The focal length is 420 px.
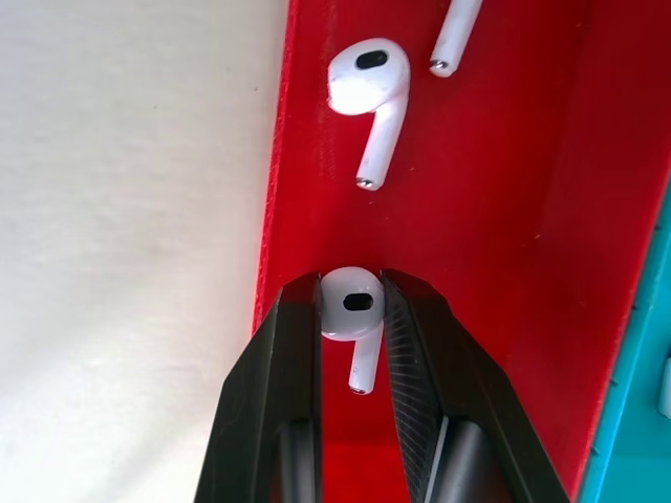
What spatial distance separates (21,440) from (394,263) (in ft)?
0.380

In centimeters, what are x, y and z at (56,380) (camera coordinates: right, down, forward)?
(-7.6, 3.6, 11.3)

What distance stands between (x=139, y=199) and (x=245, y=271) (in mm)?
32

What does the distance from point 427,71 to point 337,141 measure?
0.089 feet

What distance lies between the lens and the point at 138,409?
0.118 meters

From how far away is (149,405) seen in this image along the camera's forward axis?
118 mm

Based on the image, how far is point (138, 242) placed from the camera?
10.6 cm

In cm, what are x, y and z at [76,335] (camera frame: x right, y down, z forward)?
(-6.8, 2.3, 11.0)

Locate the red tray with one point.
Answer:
(504, 261)

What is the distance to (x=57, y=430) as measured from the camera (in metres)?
0.117

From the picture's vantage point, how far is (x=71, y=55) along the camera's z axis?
95mm

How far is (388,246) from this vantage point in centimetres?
10.8

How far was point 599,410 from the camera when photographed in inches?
3.46

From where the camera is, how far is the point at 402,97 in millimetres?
89

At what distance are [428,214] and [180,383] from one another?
0.272ft
